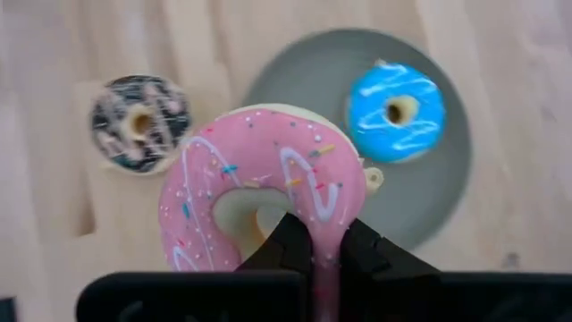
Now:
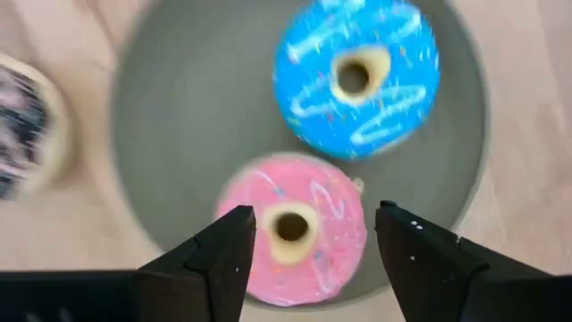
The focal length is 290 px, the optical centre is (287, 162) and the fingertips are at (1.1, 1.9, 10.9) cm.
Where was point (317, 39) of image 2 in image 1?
[380, 88]
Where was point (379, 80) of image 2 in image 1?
[410, 116]
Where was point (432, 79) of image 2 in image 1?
[440, 120]
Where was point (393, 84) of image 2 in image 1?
[418, 119]
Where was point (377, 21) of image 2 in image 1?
[412, 83]
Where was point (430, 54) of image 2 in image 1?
[440, 106]
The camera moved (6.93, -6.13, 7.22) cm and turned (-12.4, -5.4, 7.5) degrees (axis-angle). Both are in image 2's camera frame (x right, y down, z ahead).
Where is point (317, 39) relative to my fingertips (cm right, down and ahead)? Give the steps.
Same point in image 1: (380, 88)
Lens distortion: small
Corrected for the turn = (380, 88) rotated by (12.4, 5.4, -7.5) degrees = (405, -4)
Parallax in x = 405 - 317 = 88 px
Pixels from centre = 405 - 287 = 118 px
Depth = (focal length * move right - pixels from centre * move ahead) / parallax = (290 * 6.93 - 118 * 7.22) / 88 = (2009.7 - 851.96) / 88 = 1157.74 / 88 = 13.2 cm
Right of the camera = (x - centre x) * depth / focal length = (317 - 287) * 13.2 / 290 = 1.4 cm
Down from the camera = (y - centre y) * depth / focal length = (39 - 162) * 13.2 / 290 = -5.6 cm
From the fingertips = (right, down, depth) - fingertips = (1.4, -5.6, 13.2) - (1.1, 1.9, 10.9) = (0.3, -7.5, 2.3) cm
Would the fingertips close on that exact spot? no
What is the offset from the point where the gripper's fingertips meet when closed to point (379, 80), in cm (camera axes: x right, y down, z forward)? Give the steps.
Same point in image 1: (410, 116)
Lens distortion: small
Corrected for the turn = (410, 116) rotated by (12.4, 5.4, -7.5) degrees = (441, 24)
Parallax in x = 441 - 379 = 62 px
Pixels from centre = 441 - 287 = 154 px
Depth = (focal length * move right - pixels from centre * move ahead) / parallax = (290 * 6.93 - 154 * 7.22) / 62 = (2009.7 - 1111.88) / 62 = 897.82 / 62 = 14.5 cm
Right of the camera = (x - centre x) * depth / focal length = (379 - 287) * 14.5 / 290 = 4.6 cm
Down from the camera = (y - centre y) * depth / focal length = (80 - 162) * 14.5 / 290 = -4.1 cm
From the fingertips = (right, down, depth) - fingertips = (4.6, -4.1, 14.5) - (1.1, 1.9, 10.9) = (3.5, -6.0, 3.6) cm
Would the fingertips close on that exact spot? no
